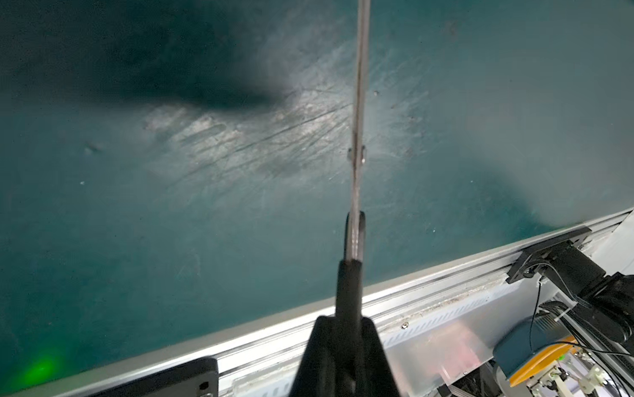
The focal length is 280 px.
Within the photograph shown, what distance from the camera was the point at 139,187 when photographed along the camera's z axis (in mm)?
125

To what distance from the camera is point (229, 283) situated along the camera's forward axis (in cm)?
18.2

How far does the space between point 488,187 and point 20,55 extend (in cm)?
27.9

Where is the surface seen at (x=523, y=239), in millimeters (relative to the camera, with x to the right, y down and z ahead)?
(270, 50, 350)

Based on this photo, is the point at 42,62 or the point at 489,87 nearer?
the point at 42,62

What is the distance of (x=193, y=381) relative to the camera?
8.22 inches

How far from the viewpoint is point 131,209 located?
0.130 m

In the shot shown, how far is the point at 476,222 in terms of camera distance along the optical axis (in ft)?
0.871

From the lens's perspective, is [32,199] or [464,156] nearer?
[32,199]

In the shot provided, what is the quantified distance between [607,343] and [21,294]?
0.568 m

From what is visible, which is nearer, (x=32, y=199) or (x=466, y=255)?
(x=32, y=199)

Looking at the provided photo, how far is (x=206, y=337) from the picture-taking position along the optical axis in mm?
207

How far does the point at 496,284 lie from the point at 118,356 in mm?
436

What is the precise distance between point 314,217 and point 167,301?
91mm

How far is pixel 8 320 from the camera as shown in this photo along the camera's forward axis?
14.2 centimetres

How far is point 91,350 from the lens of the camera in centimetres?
17.4

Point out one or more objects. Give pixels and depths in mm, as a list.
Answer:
- dark green mat [119, 191]: 124 mm

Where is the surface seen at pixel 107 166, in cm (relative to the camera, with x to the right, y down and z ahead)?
(-7.8, -1.2, 11.6)
